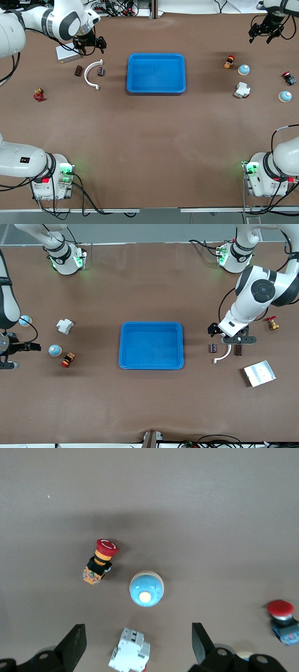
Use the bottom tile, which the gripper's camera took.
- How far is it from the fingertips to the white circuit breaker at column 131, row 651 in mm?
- 219 millimeters
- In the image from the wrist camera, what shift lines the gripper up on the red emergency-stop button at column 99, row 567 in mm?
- Left 74 millimeters and up 31 millimeters
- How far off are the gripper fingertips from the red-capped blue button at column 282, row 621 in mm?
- 293 millimeters
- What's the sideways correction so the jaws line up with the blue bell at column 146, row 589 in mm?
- Right 6 millimeters
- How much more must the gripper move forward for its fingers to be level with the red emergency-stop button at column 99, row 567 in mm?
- 150 millimeters
